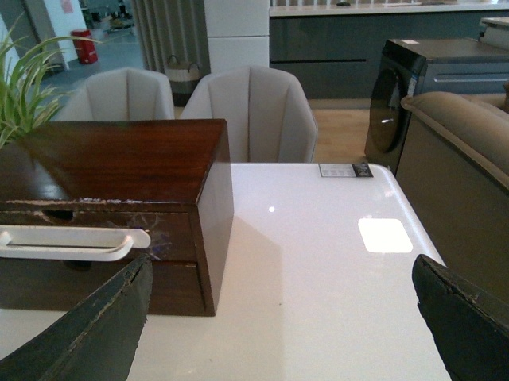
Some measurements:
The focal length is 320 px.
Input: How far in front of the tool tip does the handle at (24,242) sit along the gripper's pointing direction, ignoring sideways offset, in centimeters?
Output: 22.2cm or so.
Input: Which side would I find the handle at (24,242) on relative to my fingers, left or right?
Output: The answer is left.
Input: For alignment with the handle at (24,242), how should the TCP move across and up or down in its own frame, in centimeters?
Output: It's 28.7cm to the left and 17.1cm down.
